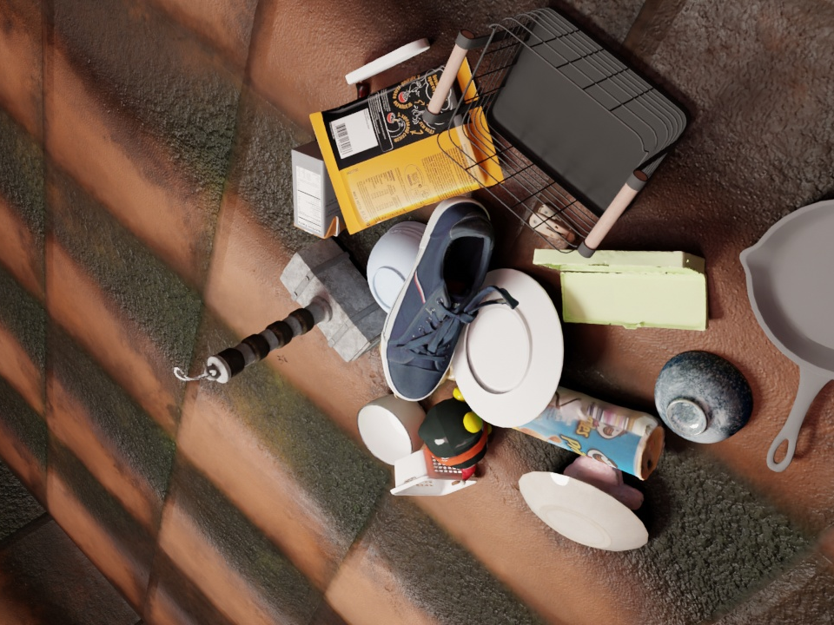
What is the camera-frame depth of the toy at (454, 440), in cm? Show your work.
Edge pixels: (454, 389), (454, 473)
True span parallel to the image plane ≈ 12.6 cm
Apparent span = 473 − 389 = 84 px
Focal length ≈ 800 px
Depth = focal length × true span / apparent span = 800 × 12.6 / 84 = 120.0 cm
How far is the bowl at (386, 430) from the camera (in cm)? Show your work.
Edge pixels: (391, 394), (391, 465)
True span parallel to the image plane ≈ 11.3 cm
Apparent span = 465 − 394 = 71 px
Depth = focal length × true span / apparent span = 800 × 11.3 / 71 = 127.3 cm
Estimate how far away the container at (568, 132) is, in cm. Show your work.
Edge pixels: (456, 37), (644, 186)
True span parallel to the image plane ≈ 25.5 cm
Apparent span = √((644 − 456)² + (186 − 37)²) = 240 px
Depth = focal length × true span / apparent span = 800 × 25.5 / 240 = 85.0 cm
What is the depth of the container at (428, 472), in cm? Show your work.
Edge pixels: (394, 472), (475, 472)
True span parallel to the image plane ≈ 12.5 cm
Apparent span = 475 − 394 = 81 px
Depth = focal length × true span / apparent span = 800 × 12.5 / 81 = 123.5 cm
